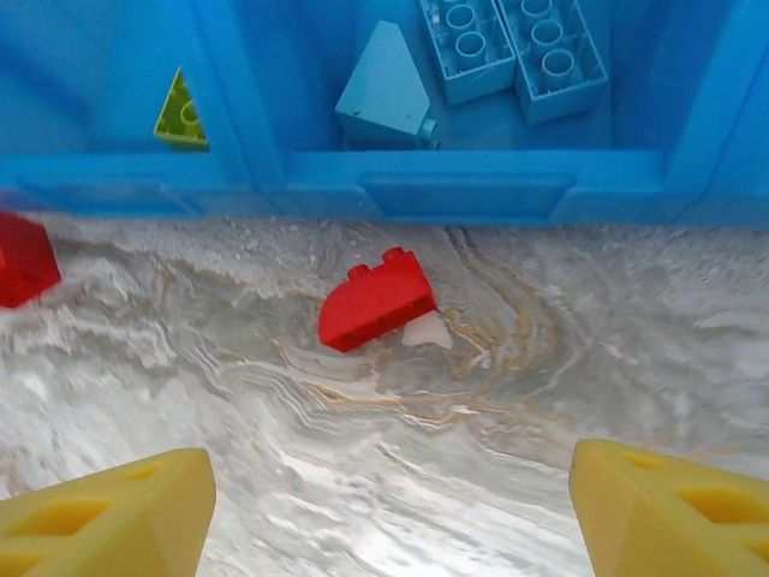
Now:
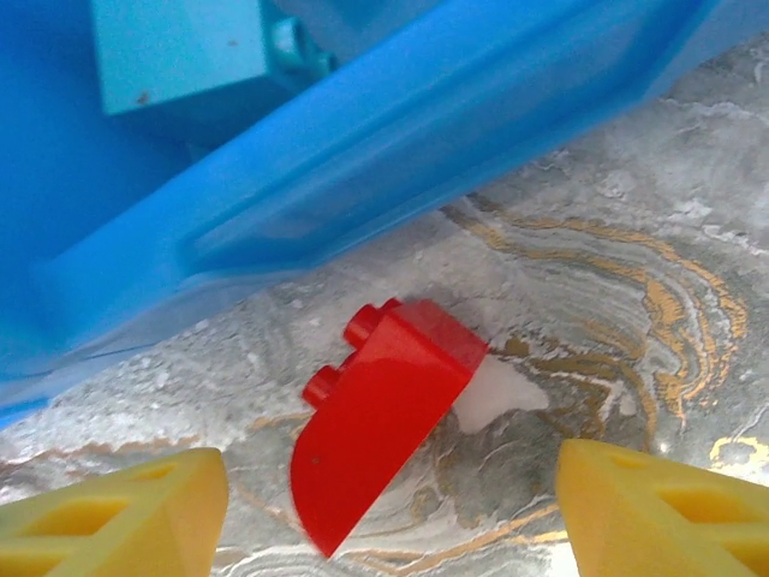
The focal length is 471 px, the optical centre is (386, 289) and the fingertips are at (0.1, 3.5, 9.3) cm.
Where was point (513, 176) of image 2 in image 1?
[488, 236]
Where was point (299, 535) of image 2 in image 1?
[282, 361]
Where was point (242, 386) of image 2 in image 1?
[297, 269]
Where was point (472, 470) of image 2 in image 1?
[396, 364]
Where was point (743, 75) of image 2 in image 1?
[598, 245]
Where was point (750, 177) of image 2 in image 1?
[583, 288]
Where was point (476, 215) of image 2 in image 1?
[463, 246]
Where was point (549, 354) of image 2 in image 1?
[463, 324]
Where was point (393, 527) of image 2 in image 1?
[339, 377]
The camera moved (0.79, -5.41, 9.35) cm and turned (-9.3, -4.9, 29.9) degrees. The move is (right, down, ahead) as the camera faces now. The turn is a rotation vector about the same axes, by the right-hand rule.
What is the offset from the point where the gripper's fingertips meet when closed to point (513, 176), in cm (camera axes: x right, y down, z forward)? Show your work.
In image 1: (488, 236)
Lens distortion: small
Corrected for the turn = (488, 236) rotated by (9.3, 4.9, -29.9) degrees = (471, 100)
Disparity in y = 100 - 176 = -76 px
Pixels from centre = 100 - 289 = -189 px
Depth = (focal length · move down - pixels from centre · move ahead) / disparity = (471 · (-5.41) - (-189) · 9.35) / (-76) = (-2548.11 - (-1767.15)) / (-76) = -780.96 / (-76) = 10.3 cm
Right of the camera = (x - centre x) · depth / focal length = (513 - 386) · 10.3 / 471 = 2.8 cm
Down from the camera = (y - centre y) · depth / focal length = (176 - 289) · 10.3 / 471 = -2.5 cm
Offset = (right, down, depth) - fingertips = (2.8, -2.5, 10.3) - (0.1, 3.5, 9.3) = (2.7, -6.0, 1.0) cm
Would the fingertips close on that exact spot? no
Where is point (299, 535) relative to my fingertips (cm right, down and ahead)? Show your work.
In image 1: (282, 361)
Lens distortion: small
Corrected for the turn = (282, 361) rotated by (9.3, 4.9, -29.9) degrees = (352, 318)
Disparity in y = 318 - 535 = -217 px
Pixels from centre = 318 - 289 = 29 px
Depth = (focal length · move down - pixels from centre · move ahead) / disparity = (471 · (-5.41) - 29 · 9.35) / (-217) = (-2548.11 - 271.15) / (-217) = -2819.26 / (-217) = 13.0 cm
Right of the camera = (x - centre x) · depth / focal length = (299 - 386) · 13.0 / 471 = -2.4 cm
Down from the camera = (y - centre y) · depth / focal length = (535 - 289) · 13.0 / 471 = 6.8 cm
Offset = (right, down, depth) - fingertips = (-2.4, 6.8, 13.0) - (0.1, 3.5, 9.3) = (-2.5, 3.3, 3.7) cm
Would the fingertips close on that exact spot? no
